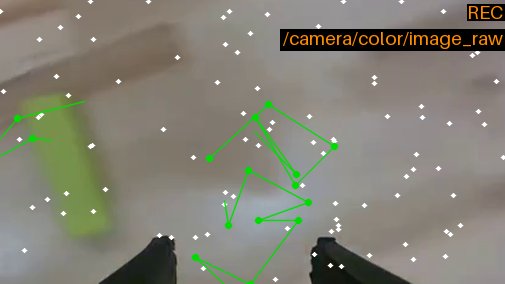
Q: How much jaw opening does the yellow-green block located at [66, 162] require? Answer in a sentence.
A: It measures about 3.0 cm.
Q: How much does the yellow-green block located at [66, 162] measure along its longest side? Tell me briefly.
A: Looks like 8.2 cm.
